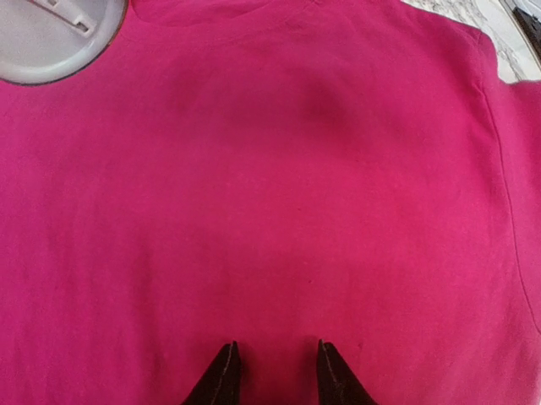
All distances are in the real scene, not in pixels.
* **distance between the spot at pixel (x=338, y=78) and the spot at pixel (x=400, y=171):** 6cm
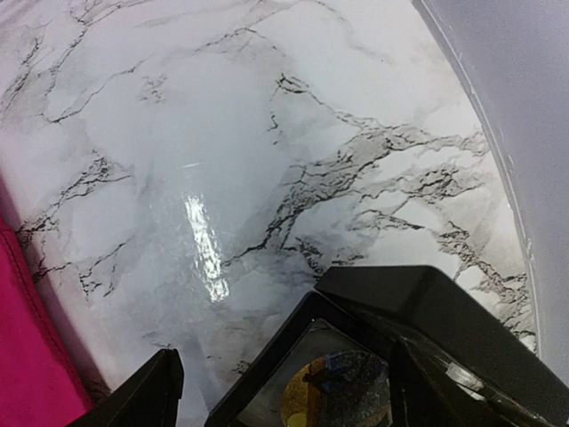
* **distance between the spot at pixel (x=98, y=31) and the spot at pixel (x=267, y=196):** 13cm
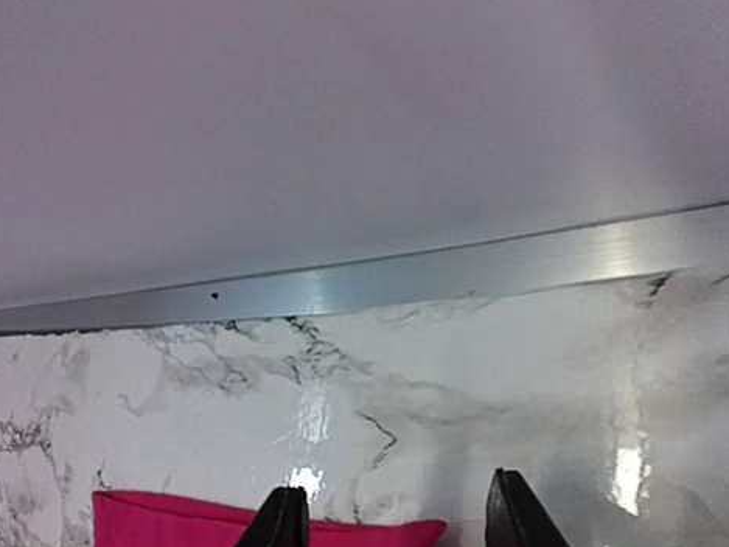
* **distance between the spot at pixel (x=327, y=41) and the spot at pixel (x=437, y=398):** 10cm
